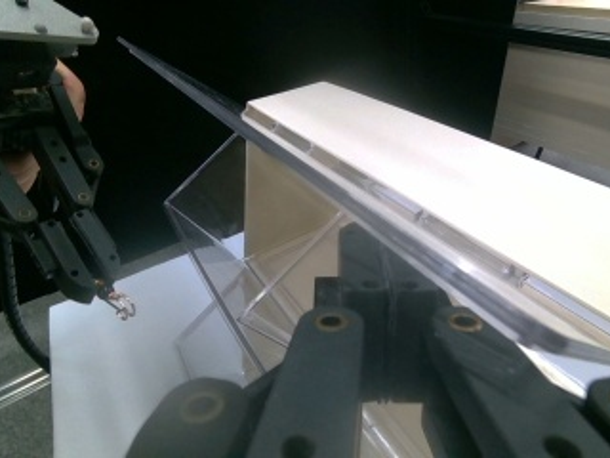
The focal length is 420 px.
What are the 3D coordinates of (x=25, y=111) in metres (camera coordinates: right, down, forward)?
(-0.138, -0.058, 0.215)

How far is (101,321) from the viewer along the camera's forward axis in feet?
1.641

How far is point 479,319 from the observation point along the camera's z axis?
0.072 meters

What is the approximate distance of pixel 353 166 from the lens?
19.8cm

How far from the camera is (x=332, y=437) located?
1.88 inches

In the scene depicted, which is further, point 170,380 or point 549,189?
point 170,380

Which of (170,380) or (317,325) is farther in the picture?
(170,380)

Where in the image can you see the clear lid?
[332,195]

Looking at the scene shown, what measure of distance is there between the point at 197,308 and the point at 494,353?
46.8 cm

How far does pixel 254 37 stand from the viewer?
3.546 ft

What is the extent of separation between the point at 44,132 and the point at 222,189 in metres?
0.109

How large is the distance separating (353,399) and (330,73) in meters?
1.275

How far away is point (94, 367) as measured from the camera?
0.445 m

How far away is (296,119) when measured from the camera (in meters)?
0.252

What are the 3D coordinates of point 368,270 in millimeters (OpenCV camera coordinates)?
(14, 9, 87)

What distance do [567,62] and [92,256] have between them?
168.1 centimetres

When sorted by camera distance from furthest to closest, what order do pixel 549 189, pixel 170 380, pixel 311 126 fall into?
pixel 170 380
pixel 311 126
pixel 549 189

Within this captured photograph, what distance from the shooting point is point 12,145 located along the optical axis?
22.3 cm
